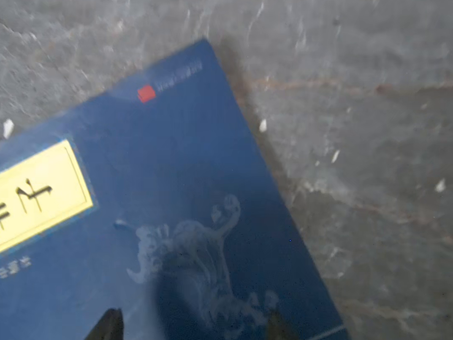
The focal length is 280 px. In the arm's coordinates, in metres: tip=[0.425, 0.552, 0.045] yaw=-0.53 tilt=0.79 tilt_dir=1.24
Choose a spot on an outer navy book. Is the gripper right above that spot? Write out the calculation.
Outer navy book: at (124, 208)
Going straight down, the gripper lands at: (204, 315)
Error right in the image ≈ -0.033 m
Error up in the image ≈ 0.037 m
Image right, in the arm's axes = (cos(yaw), sin(yaw)) = (cos(-0.53), sin(-0.53)) = (0.863, -0.506)
Image up, in the arm's axes = (-sin(yaw), cos(yaw)) = (0.506, 0.863)
Move = error right × image right + error up × image up = -0.033 × (0.863, -0.506) + 0.037 × (0.506, 0.863) = (-0.010, 0.049) m
Target = tip + move = (0.425, 0.552) + (-0.010, 0.049) = (0.415, 0.601) m
Length of the move = √((-0.010)² + 0.049²) = 0.050 m
Lined up (within 0.02 m)? 0.050 ≥ 0.02, so no
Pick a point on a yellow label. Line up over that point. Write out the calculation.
Yellow label: at (29, 198)
Going straight down, the gripper lands at: (204, 315)
Error right in the image ≈ -0.079 m
Error up in the image ≈ 0.042 m
Image right, in the arm's axes = (cos(yaw), sin(yaw)) = (cos(-0.53), sin(-0.53)) = (0.863, -0.506)
Image up, in the arm's axes = (-sin(yaw), cos(yaw)) = (0.506, 0.863)
Move = error right × image right + error up × image up = -0.079 × (0.863, -0.506) + 0.042 × (0.506, 0.863) = (-0.047, 0.076) m
Target = tip + move = (0.425, 0.552) + (-0.047, 0.076) = (0.378, 0.628) m
Length of the move = √((-0.047)² + 0.076²) = 0.089 m
Lined up already (within 0.02 m)? 0.089 ≥ 0.02, so no
